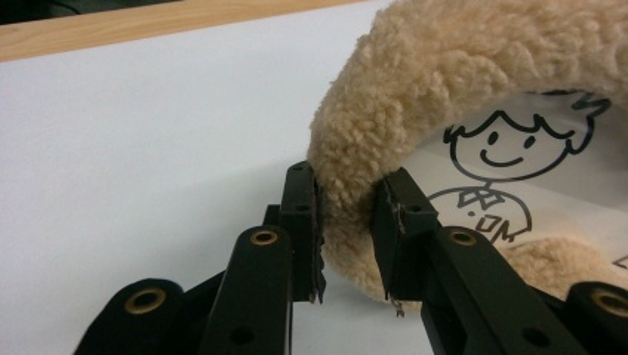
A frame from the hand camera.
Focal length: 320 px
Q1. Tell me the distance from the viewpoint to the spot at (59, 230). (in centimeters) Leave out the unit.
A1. 17.3

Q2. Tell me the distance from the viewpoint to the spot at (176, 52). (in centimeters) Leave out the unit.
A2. 26.4

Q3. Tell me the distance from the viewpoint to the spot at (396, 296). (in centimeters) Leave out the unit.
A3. 8.0

